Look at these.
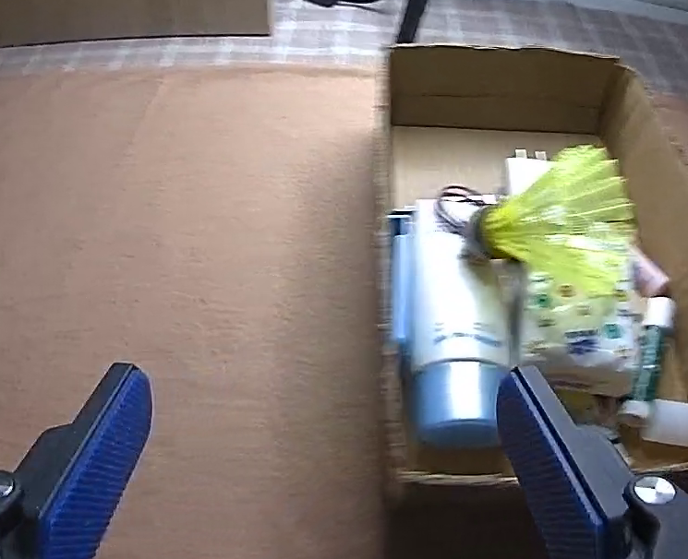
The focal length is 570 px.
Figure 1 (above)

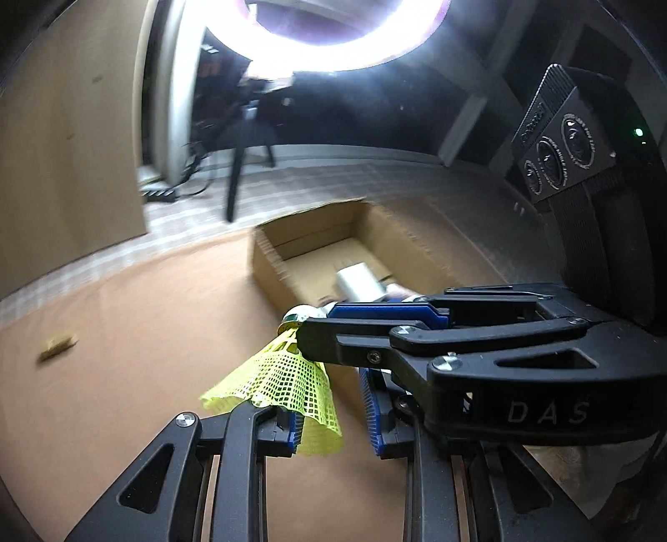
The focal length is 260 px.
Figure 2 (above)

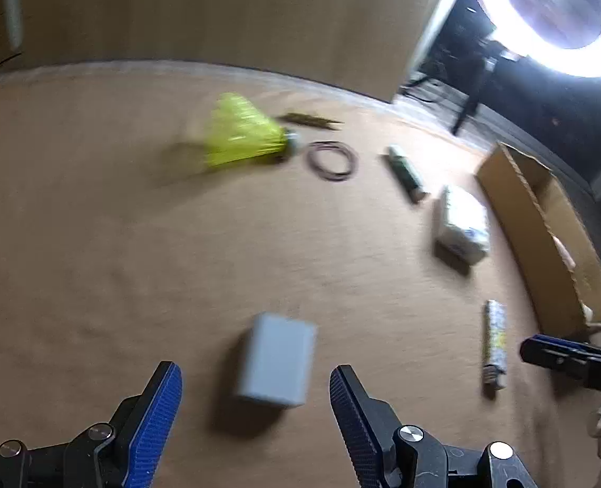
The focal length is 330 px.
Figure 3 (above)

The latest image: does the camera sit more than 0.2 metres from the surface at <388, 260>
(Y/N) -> Y.
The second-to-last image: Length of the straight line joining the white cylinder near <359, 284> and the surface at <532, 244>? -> Roughly 0.802 metres in a straight line.
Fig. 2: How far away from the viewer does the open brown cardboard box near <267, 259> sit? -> The open brown cardboard box near <267, 259> sits about 0.218 metres away.
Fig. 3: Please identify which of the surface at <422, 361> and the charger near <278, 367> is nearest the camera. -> The charger near <278, 367> is the nearer one.
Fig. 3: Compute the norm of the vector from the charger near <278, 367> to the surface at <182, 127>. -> Approximately 0.233 metres.
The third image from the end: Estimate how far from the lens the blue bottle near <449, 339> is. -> Its depth is about 0.245 metres.
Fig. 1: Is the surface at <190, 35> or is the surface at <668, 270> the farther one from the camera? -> It's the surface at <190, 35>.
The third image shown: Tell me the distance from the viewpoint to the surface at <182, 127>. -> I'd say 0.278 metres.
